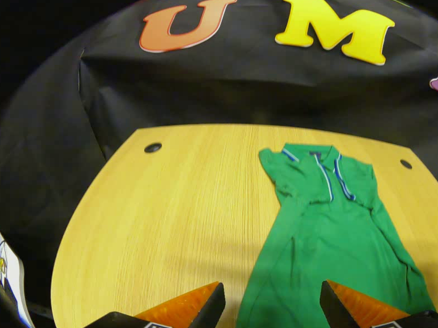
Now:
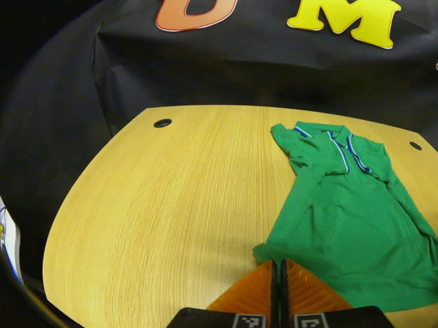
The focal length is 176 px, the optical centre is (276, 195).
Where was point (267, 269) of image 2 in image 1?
moved
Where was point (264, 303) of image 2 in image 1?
on the gripper
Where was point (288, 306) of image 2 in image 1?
on the gripper
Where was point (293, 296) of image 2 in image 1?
on the gripper
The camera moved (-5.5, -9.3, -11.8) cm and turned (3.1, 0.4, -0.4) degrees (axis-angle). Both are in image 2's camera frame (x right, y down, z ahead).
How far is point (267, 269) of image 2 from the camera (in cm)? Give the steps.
In image 1: it moved, so can't triangulate
Depth ≈ 12.4 cm
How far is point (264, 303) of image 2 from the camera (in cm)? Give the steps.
In image 1: it moves with the camera, so can't triangulate
Depth ≈ 8.2 cm
